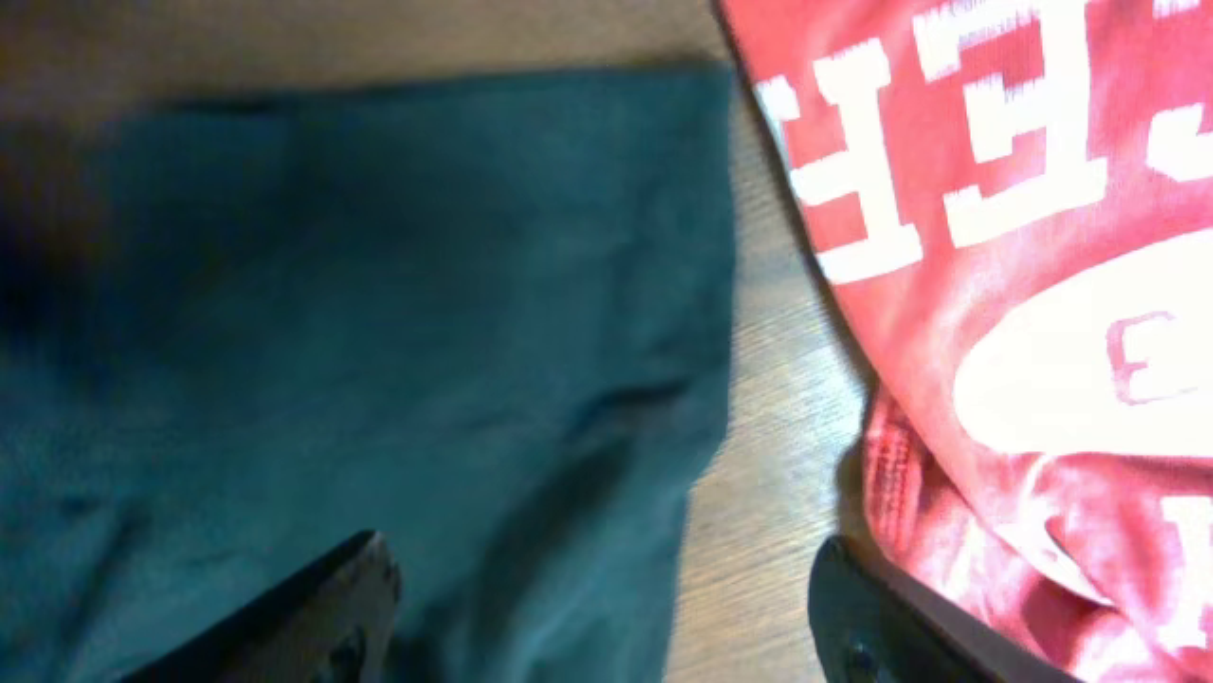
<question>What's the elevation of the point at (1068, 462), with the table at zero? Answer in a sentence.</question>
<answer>It's 1.8 centimeters up.</answer>
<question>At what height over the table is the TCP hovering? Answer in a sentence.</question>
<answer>I'd estimate 8.5 centimeters.</answer>
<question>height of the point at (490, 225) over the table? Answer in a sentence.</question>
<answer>It's 0.0 centimeters up.</answer>
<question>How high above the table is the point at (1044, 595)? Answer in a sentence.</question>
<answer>It's 1.6 centimeters up.</answer>
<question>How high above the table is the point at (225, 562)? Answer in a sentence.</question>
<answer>It's 0.0 centimeters up.</answer>
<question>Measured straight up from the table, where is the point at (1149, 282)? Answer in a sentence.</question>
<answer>Its height is 2.3 centimeters.</answer>
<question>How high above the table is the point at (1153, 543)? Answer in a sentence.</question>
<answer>Its height is 2.6 centimeters.</answer>
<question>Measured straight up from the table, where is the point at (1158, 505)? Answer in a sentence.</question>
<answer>It's 2.4 centimeters up.</answer>
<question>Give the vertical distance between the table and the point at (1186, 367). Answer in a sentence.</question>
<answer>Its height is 2.3 centimeters.</answer>
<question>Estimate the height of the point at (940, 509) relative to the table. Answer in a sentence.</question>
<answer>It's 1.5 centimeters up.</answer>
